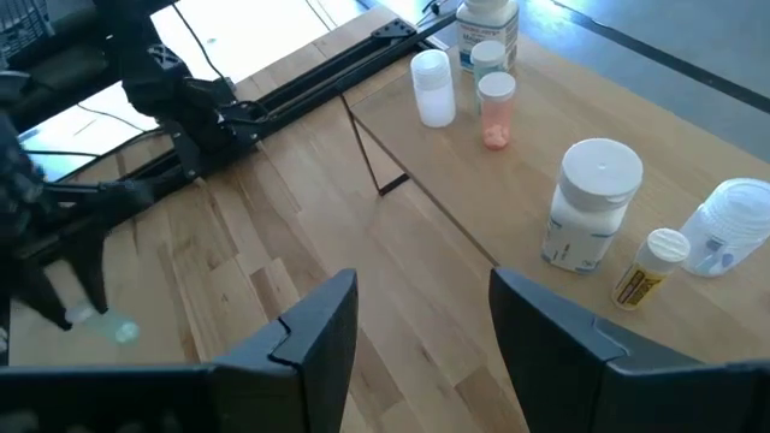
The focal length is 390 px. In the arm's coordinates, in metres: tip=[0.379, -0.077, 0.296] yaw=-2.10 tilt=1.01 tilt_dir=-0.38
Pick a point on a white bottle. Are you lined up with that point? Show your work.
White bottle: at (487, 17)
Spot straight below the gripper: (482, 432)
Gap right in the picture ≈ 0.051 m
Gap up in the picture ≈ 0.287 m
Picture right, in the arm's axes = (cos(yaw), sin(yaw)) = (cos(-2.10), sin(-2.10)) = (-0.505, -0.863)
Picture up, in the arm's axes = (-sin(yaw), cos(yaw)) = (0.863, -0.505)
Move = gap right × picture right + gap up × picture up = 0.051 × (-0.505, -0.863) + 0.287 × (0.863, -0.505) = (0.222, -0.189) m
New position = tip + move = (0.379, -0.077) + (0.222, -0.189) = (0.601, -0.266) m
Distance to move = √(0.222² + (-0.189)²) = 0.292 m
Lined up (within 0.02 m)? 0.292 ≥ 0.02, so no
